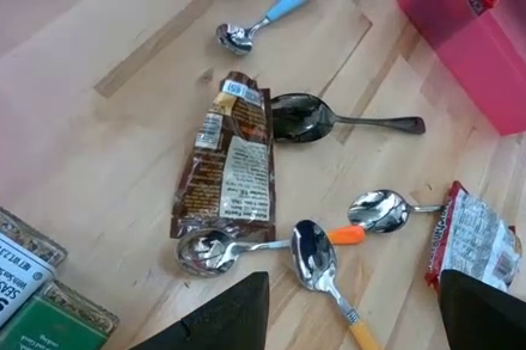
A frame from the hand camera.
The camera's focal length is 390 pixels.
gripper approach distance the spoons located at (318, 258)	7.0 inches
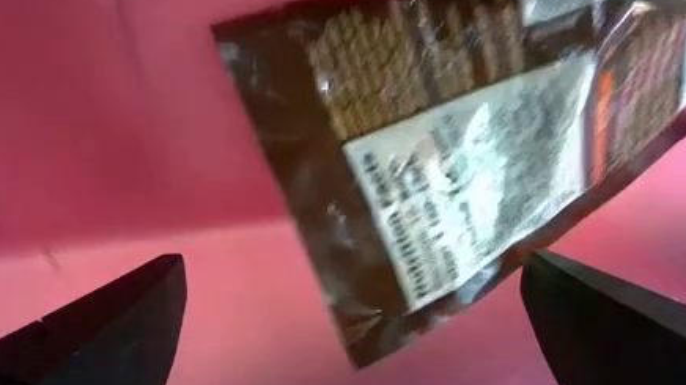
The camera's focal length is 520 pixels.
gripper approach distance the brown snack packet located at (479, 150)	0.8 inches
